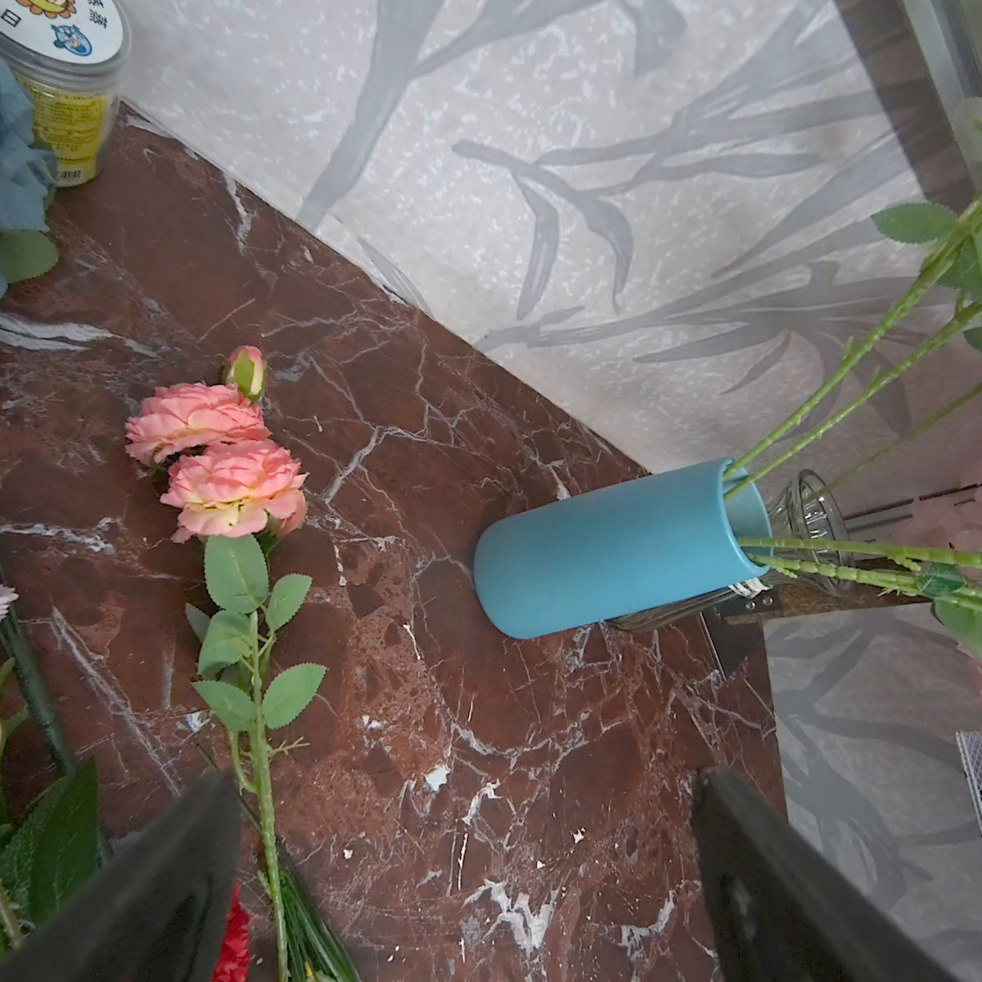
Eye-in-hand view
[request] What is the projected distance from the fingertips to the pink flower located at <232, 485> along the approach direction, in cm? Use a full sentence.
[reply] For the fingertips to be even with the pink flower located at <232, 485>, the arm must advance 19.9 centimeters.
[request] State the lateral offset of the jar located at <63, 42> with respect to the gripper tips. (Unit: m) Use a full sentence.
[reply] Lining my fingers up with the jar located at <63, 42> takes a sideways move of 0.207 meters left.
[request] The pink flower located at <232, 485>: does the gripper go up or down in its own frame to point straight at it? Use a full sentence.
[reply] In gripper coordinates, the vertical direction toward the pink flower located at <232, 485> is down.
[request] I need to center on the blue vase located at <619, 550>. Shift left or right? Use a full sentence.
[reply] Horizontally, the blue vase located at <619, 550> is offset from the gripper to the right.
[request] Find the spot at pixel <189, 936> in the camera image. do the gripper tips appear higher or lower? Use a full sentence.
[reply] The gripper tips are higher in the camera image.
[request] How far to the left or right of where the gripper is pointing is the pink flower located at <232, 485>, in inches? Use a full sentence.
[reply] Seen from the wrist camera, the pink flower located at <232, 485> is offset from the fingertips by 4.9 inches left.
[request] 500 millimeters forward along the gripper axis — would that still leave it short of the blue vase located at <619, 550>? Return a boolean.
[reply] False
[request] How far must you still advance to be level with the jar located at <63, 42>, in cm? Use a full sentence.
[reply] In the pointing direction, the distance still to close between the jaws and the jar located at <63, 42> is 28.6 centimeters.
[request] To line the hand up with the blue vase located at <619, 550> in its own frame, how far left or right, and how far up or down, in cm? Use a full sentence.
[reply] Aligning the claw with the blue vase located at <619, 550> in the gripper frame takes 10.3 centimeters right and 11.3 centimeters down.
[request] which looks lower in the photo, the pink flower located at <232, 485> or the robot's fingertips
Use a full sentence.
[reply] In the photo, the robot's fingertips appear lower than the pink flower located at <232, 485>.
